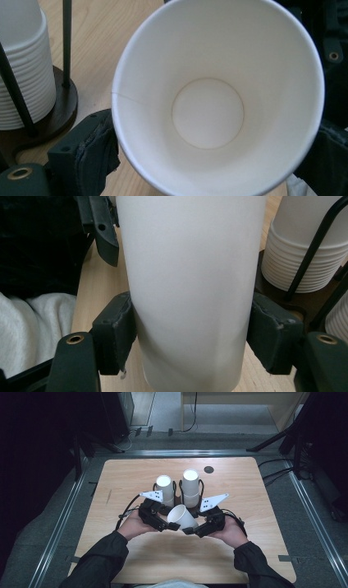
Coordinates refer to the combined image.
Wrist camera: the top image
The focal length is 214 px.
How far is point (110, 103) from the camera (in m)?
0.251
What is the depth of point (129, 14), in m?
0.369
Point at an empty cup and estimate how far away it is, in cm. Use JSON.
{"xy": [216, 112], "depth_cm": 11.9}
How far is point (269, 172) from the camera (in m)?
0.084
